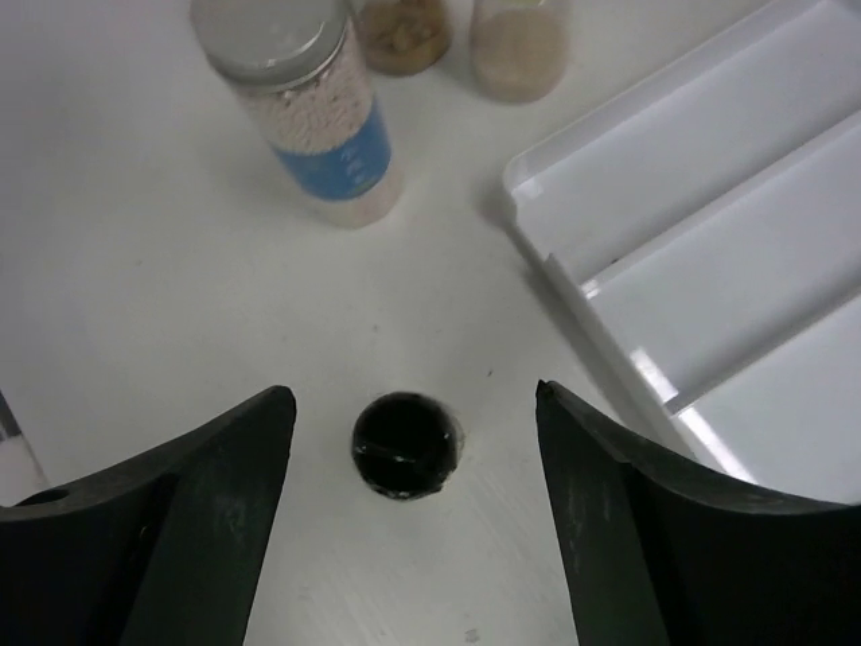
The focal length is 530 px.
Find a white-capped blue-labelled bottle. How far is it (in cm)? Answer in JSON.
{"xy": [316, 115], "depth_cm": 22.1}
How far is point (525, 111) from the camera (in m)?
0.337
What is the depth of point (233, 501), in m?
0.106
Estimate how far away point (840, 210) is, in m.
0.304
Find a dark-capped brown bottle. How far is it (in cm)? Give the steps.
Position in the image: (408, 442)
Endpoints: (354, 429), (458, 463)
Apparent size = sqrt((458 - 354)^2 + (463 - 429)^2) = 109 px
Physical size ≈ 4.1 cm
Depth = focal length * physical size / apparent size = 530 * 4.1 / 109 = 19.9 cm
